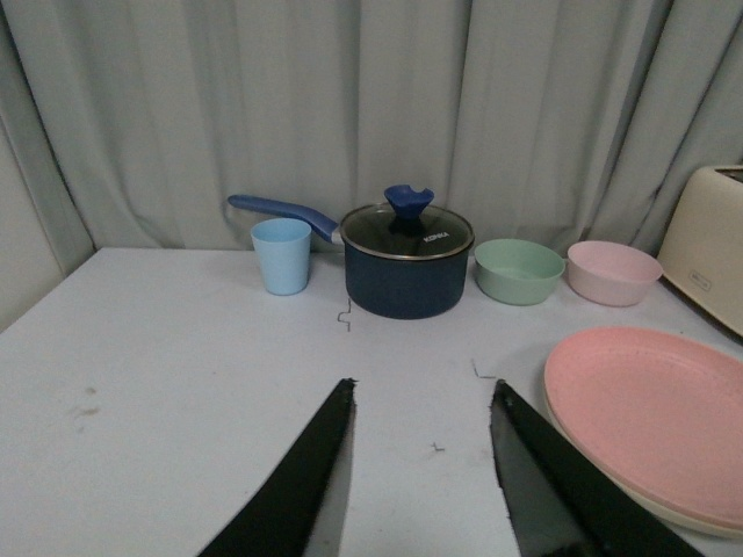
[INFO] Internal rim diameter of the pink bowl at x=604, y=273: 11.2 centimetres
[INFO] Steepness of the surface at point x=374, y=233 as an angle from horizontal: 5 deg
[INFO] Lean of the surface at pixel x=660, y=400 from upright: 89 deg
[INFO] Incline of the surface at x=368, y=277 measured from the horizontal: 84 deg
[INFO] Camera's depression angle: 30 deg
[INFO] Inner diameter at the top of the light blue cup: 6.8 centimetres
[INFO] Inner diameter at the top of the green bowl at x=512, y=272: 11.1 centimetres
